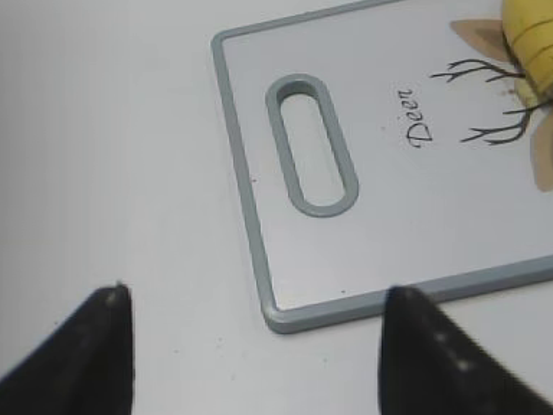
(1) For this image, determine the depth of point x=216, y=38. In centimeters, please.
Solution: 47 cm
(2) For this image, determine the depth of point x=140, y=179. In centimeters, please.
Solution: 42 cm
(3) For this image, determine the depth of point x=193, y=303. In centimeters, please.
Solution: 37 cm
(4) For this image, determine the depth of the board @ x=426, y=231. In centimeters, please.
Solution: 37 cm
